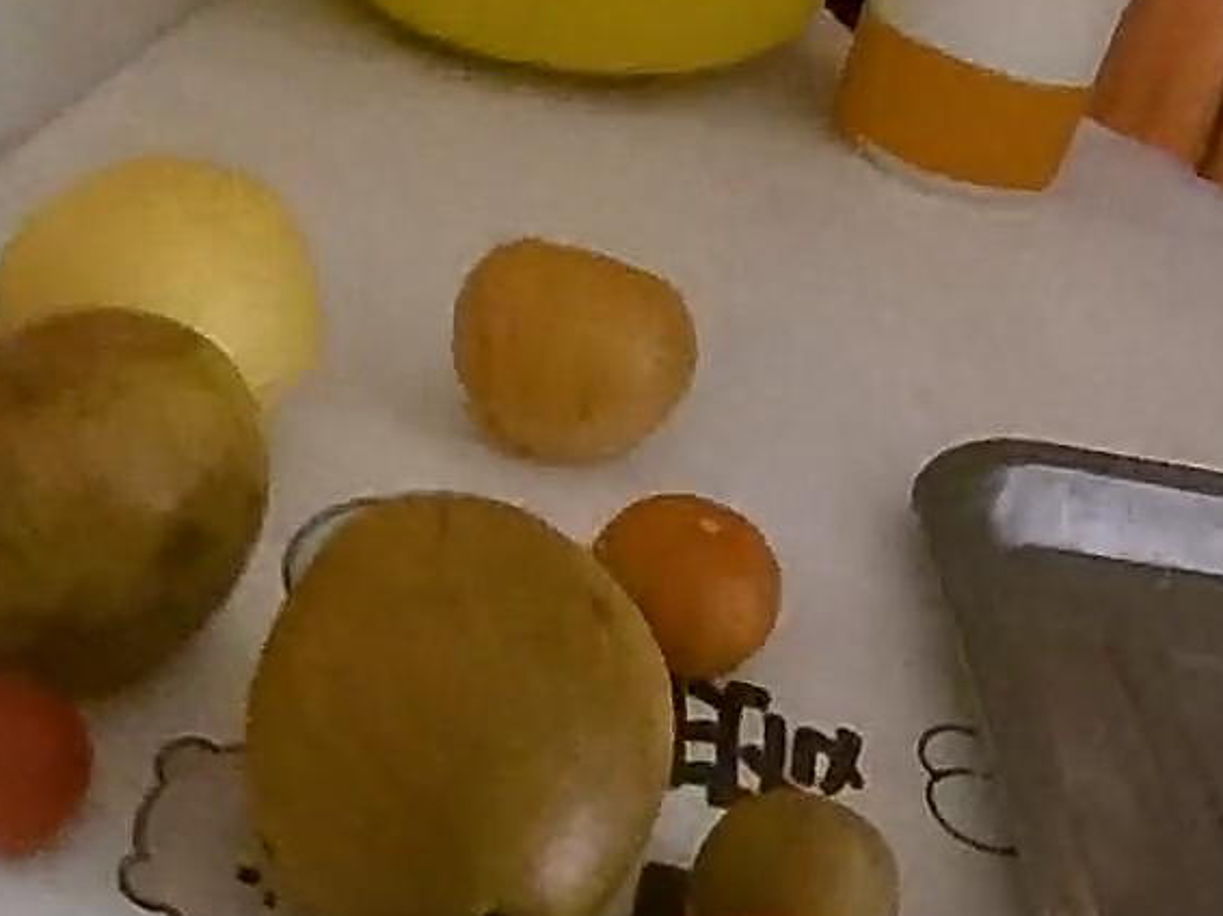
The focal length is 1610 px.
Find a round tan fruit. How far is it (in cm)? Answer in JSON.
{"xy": [573, 351], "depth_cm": 29.2}
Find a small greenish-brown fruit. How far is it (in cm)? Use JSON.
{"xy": [796, 871], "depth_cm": 21.3}
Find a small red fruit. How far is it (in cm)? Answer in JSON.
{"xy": [7, 759], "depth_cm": 19.9}
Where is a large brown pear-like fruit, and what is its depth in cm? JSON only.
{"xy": [457, 731], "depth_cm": 18.8}
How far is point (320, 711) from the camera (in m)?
0.19
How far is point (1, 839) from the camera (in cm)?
20.1
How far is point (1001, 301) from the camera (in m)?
0.43
